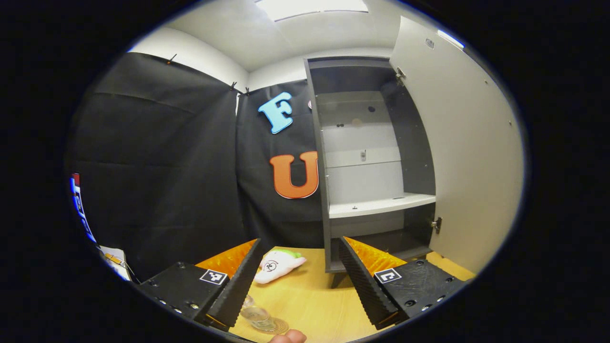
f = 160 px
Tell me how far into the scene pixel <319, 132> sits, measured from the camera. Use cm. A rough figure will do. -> 38
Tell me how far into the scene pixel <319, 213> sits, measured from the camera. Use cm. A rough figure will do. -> 82
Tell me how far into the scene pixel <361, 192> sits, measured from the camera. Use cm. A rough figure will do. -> 63
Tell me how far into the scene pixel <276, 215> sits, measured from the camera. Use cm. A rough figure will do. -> 88
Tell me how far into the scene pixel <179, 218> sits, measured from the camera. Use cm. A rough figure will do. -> 57
